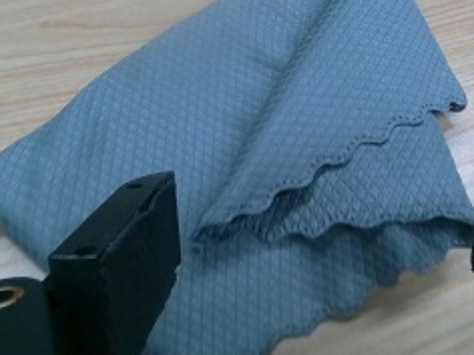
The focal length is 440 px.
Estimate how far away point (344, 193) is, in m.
0.121
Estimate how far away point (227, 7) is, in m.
0.162
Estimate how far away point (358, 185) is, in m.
0.121
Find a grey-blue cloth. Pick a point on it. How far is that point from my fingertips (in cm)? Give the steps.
Where the fingertips would meet: at (320, 205), depth ≈ 11.4 cm
Grey-blue cloth: at (278, 101), depth ≈ 13.2 cm
Forward = object depth − fingertip depth = 13.2 − 11.4 = 1.8 cm
Right of the fingertips ≈ -1.1 cm
Down from the fingertips ≈ -3.0 cm
Straight-line distance = √(forward² + right² + down²) = √(1.8² + (-1.1)² + (-3.0)²) = 3.7 cm
